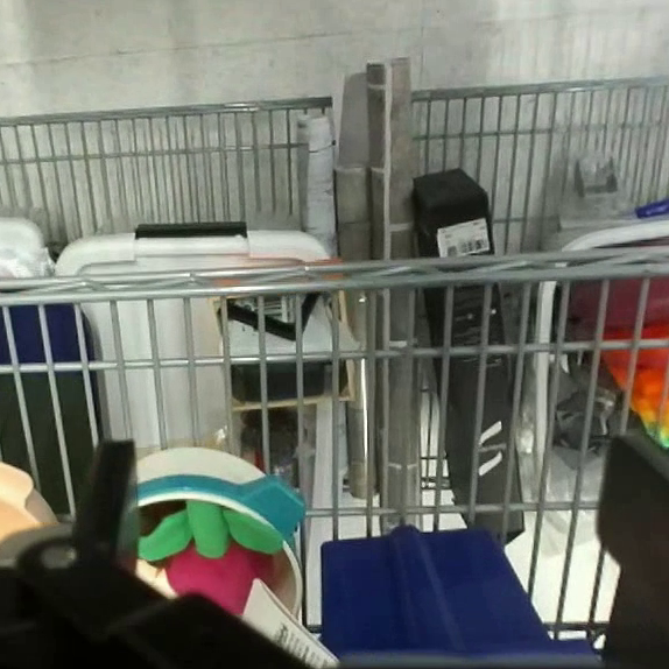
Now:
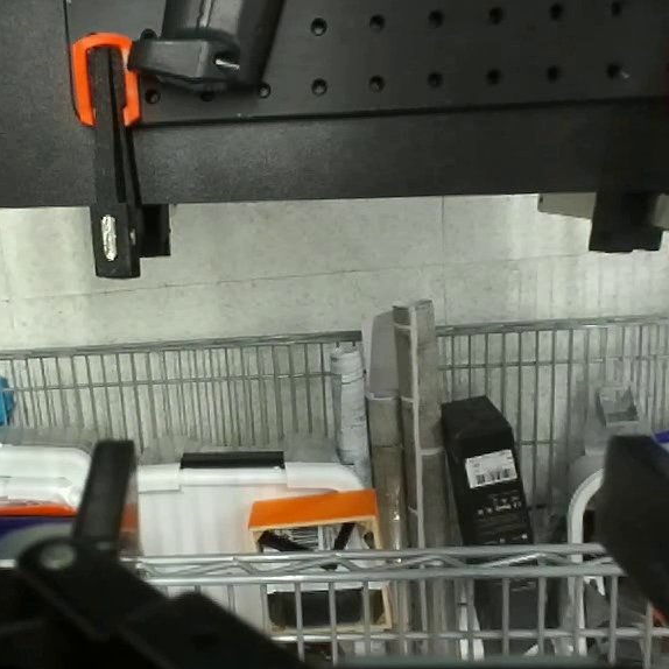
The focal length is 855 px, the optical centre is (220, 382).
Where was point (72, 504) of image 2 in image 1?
[20, 276]
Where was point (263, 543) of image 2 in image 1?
[226, 319]
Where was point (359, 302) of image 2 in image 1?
[329, 71]
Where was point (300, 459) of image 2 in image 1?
[263, 228]
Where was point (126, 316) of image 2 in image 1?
[76, 88]
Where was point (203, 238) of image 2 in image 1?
out of view
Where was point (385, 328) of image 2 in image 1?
[357, 90]
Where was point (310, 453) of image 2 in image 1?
[274, 226]
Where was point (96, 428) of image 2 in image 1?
[46, 212]
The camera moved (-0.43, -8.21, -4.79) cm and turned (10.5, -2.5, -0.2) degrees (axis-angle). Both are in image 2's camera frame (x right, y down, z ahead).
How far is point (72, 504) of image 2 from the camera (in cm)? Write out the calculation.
Same point in image 1: (20, 276)
Lens distortion: small
Without the rotation = (20, 276) rotated by (-10.5, 2.5, 0.2) degrees = (60, 433)
Parallax in y = 433 - 504 = -71 px
Pixels from centre = 433 - 382 = 51 px
Depth = (focal length * move down - pixels from centre * move ahead) / parallax = (855 * (-8.21) - 51 * (-4.79)) / (-71) = (-7019.55 - (-244.29)) / (-71) = -6775.26 / (-71) = 95.4 cm
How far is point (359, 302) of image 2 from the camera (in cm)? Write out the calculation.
Same point in image 1: (329, 71)
Lens distortion: small
Without the rotation = (329, 71) rotated by (-10.5, 2.5, 0.2) degrees = (362, 238)
Parallax in y = 238 - 302 = -64 px
Pixels from centre = 238 - 382 = -144 px
Depth = (focal length * move down - pixels from centre * move ahead) / parallax = (855 * (-8.21) - (-144) * (-4.79)) / (-64) = (-7019.55 - 689.76) / (-64) = -7709.31 / (-64) = 120.5 cm
